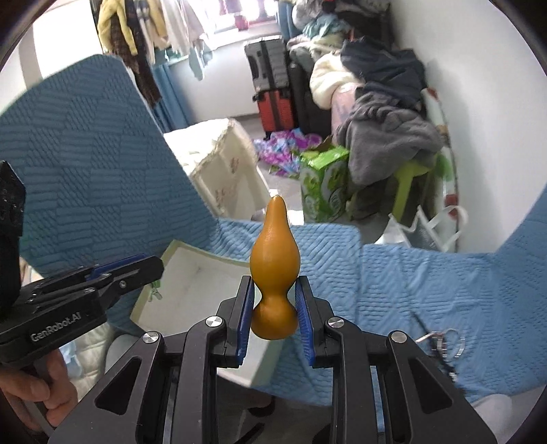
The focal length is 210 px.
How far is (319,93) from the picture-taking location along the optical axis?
92.0cm

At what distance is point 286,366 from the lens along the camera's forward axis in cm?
28.4

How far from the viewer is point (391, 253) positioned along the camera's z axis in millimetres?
370

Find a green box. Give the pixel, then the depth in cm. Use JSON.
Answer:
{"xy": [322, 184], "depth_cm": 75.4}

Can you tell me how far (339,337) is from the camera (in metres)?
0.069

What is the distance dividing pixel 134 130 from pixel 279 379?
49.0 centimetres

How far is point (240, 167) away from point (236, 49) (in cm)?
162.2

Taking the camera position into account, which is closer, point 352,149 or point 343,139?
point 352,149

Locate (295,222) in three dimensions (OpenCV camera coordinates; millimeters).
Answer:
(122, -28, 1038)

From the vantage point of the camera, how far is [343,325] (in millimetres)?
74

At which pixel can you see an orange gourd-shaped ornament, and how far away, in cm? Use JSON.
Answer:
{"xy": [274, 269], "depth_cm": 10.8}

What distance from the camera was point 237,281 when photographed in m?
0.405

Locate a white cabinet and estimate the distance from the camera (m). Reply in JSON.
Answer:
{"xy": [222, 163], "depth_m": 0.630}

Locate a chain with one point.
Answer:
[444,342]

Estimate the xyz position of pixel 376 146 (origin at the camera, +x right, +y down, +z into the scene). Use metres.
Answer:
(0.318, -0.244, 0.542)

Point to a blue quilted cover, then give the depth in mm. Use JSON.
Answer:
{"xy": [427, 274], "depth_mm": 327}

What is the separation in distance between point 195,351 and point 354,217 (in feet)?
3.106

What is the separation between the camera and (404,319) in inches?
11.22

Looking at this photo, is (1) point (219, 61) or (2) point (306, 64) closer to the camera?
(2) point (306, 64)

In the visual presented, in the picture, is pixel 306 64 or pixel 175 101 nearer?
pixel 306 64

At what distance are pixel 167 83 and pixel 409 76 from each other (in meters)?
2.157

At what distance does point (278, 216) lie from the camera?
122mm
